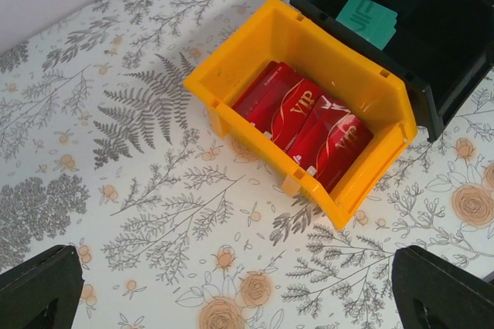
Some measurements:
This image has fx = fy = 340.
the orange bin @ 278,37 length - 183 mm.
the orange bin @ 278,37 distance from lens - 330 mm.
